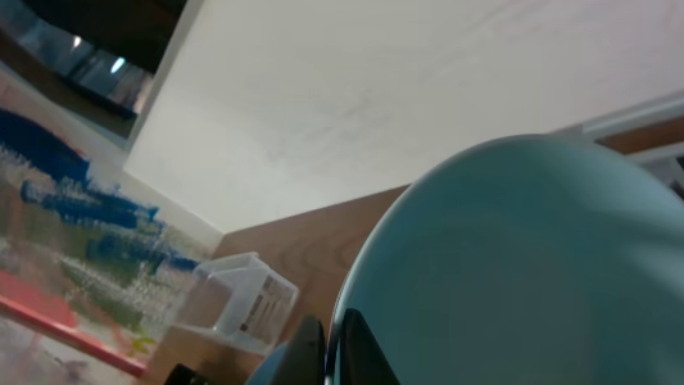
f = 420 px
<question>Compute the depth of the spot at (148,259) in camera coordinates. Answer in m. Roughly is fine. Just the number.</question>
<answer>1.16</answer>
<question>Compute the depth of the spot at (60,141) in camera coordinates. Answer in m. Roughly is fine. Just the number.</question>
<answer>1.08</answer>
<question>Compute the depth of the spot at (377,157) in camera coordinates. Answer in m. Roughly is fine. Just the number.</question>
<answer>0.57</answer>
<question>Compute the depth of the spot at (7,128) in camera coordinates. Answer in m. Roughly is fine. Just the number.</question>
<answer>1.02</answer>
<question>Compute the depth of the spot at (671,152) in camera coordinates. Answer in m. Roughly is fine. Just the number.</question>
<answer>0.26</answer>
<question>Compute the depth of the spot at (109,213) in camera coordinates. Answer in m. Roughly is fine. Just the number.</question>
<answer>1.12</answer>
